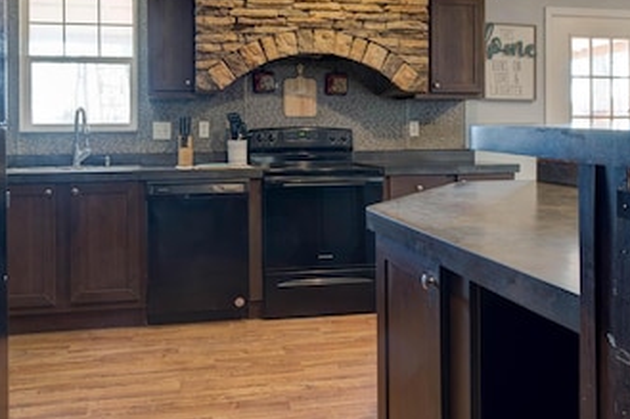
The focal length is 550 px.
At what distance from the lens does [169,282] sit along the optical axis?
3.45 meters

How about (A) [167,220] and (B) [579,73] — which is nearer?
(A) [167,220]

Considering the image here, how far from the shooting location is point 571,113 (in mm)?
4785

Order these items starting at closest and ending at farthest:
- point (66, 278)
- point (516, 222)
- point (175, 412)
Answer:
point (516, 222), point (175, 412), point (66, 278)

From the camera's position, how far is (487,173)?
3994 mm

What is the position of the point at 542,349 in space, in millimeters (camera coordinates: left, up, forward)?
(-484, -289, 1258)

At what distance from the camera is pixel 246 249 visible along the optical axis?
11.6 feet

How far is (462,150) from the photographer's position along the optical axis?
4579 millimetres

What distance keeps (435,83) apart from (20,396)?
10.9ft

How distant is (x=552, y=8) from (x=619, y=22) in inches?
26.0

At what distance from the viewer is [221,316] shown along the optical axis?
11.7 ft

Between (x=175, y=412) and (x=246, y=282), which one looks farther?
(x=246, y=282)

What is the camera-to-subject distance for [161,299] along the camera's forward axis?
3455 mm

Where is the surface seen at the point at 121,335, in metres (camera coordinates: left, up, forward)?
(1.17, -0.74, 3.36)

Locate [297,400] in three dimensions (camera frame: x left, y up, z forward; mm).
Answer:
(85, -831, 2577)

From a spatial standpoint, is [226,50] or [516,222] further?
[226,50]

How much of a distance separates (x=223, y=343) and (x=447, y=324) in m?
2.15

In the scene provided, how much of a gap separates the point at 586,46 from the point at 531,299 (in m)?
4.58

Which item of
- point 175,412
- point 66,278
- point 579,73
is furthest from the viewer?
point 579,73

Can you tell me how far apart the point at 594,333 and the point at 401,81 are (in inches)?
130

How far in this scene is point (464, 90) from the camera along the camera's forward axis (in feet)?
13.9

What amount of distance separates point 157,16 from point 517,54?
9.83 feet

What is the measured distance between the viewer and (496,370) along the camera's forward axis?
1239 mm
